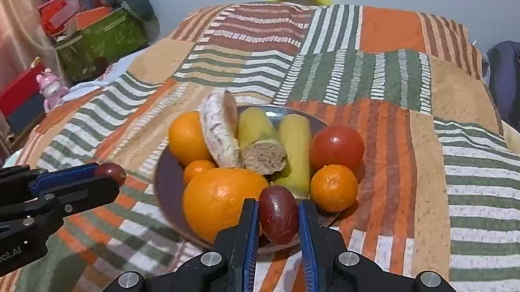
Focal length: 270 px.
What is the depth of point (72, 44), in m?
1.13
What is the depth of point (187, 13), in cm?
136.3
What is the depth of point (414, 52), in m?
0.36
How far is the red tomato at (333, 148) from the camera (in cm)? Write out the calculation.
True size ≈ 4.7 cm
Edges: (310, 146), (364, 151)
Size in pixels = √((364 − 310)² + (151 − 146)²) = 54 px
Distance = focal length × true size ÷ size in pixels = 270 × 4.7 ÷ 54 = 23.5 cm
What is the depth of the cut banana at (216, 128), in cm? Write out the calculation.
True size ≈ 3.0 cm
Edges: (202, 129), (236, 127)
Size in pixels = √((236 − 202)² + (129 − 127)²) = 34 px
Distance = focal length × true size ÷ size in pixels = 270 × 3.0 ÷ 34 = 23.8 cm
